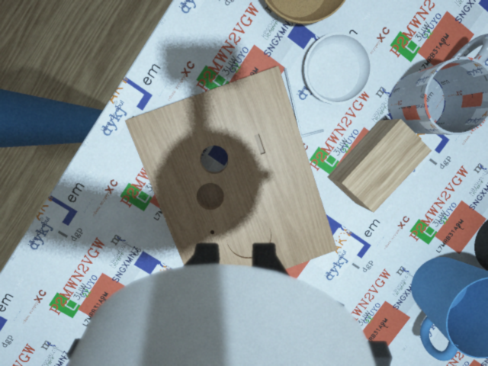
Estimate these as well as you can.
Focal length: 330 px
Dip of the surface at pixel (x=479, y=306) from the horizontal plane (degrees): 83 degrees
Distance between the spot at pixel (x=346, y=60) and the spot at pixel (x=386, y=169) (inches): 5.1 in
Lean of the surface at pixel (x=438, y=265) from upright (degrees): 7 degrees
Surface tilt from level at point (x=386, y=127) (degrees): 89 degrees
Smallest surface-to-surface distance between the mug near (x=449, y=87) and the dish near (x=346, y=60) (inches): 1.4 in
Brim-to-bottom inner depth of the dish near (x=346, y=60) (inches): 0.6 in
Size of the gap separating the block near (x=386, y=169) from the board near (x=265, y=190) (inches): 0.7 in
